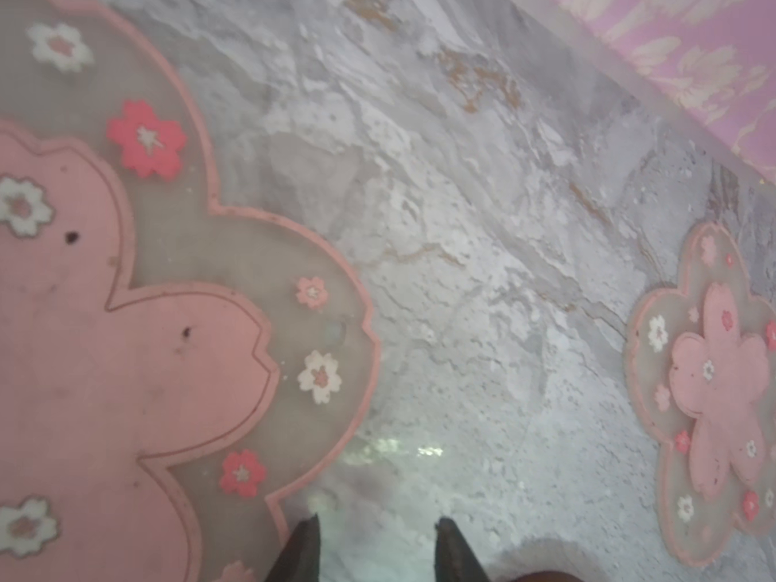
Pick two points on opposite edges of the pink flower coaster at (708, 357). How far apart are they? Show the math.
Real size ≈ 14.1 cm
Edges: (681, 254), (745, 531)
Apparent size = √((745 − 681)² + (531 − 254)²) = 284 px
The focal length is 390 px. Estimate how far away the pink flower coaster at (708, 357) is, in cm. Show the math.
Depth = focal length × real size ÷ apparent size = 390 × 14.1 ÷ 284 = 19.4 cm
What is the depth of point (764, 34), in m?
0.18
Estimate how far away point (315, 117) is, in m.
0.11
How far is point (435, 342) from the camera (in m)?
0.12
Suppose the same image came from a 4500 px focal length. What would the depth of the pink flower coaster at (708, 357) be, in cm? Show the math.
Depth = focal length × real size ÷ apparent size = 4500 × 14.1 ÷ 284 = 223.4 cm
